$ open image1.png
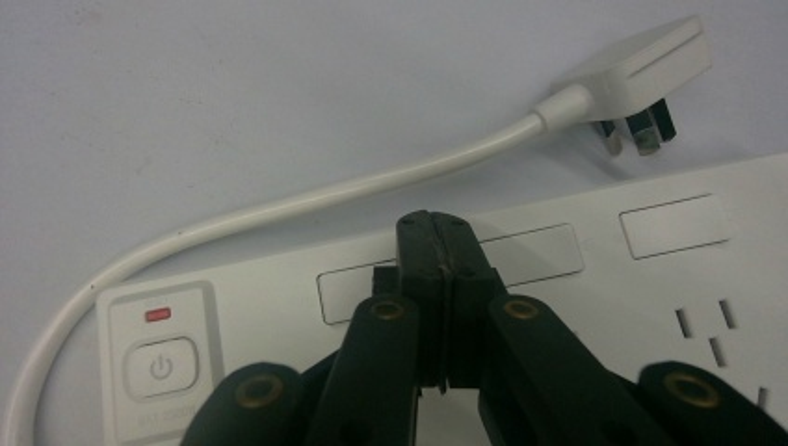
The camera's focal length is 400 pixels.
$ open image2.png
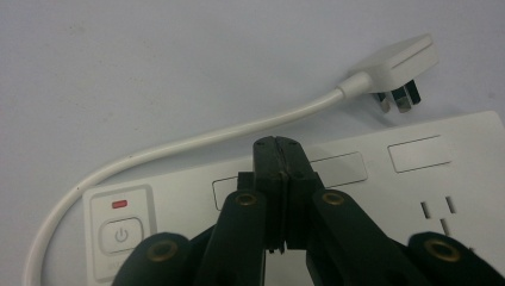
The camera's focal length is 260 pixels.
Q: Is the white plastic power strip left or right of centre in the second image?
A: right
